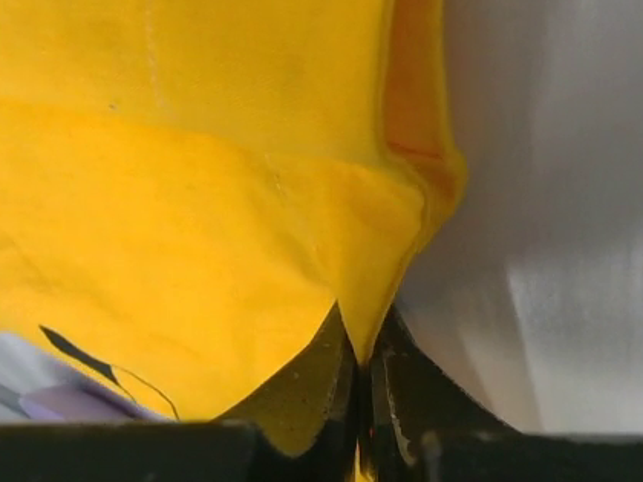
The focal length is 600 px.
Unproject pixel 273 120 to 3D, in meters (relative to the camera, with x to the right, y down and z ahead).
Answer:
(-0.009, -0.022, 0.112)

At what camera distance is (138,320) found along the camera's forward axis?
0.744ft

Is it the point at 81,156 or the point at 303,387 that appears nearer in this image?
the point at 303,387

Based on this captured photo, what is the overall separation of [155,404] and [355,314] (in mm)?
196

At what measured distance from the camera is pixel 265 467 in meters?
0.04

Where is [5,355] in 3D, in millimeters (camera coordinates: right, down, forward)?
(-296, 108, 596)

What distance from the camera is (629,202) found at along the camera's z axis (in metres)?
0.09

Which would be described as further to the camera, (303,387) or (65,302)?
(65,302)

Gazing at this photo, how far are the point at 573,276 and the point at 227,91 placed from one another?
72 millimetres

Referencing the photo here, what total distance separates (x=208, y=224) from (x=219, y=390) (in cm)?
9.3

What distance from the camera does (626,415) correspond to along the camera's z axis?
126mm

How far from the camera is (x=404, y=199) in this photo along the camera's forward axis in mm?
106

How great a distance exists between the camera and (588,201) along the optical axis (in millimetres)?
91

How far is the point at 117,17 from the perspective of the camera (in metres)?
0.12

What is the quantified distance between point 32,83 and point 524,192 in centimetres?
12.2

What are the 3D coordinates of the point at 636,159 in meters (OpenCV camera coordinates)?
(0.045, -0.012, 0.081)

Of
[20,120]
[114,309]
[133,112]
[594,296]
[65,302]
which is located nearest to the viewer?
[594,296]

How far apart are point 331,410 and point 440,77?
51 millimetres

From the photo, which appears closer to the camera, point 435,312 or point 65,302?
point 435,312

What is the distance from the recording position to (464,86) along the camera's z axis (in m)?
0.09

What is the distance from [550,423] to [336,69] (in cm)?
10.3

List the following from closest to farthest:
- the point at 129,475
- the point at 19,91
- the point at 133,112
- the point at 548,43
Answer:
the point at 129,475 → the point at 548,43 → the point at 133,112 → the point at 19,91

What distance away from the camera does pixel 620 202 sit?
0.09m
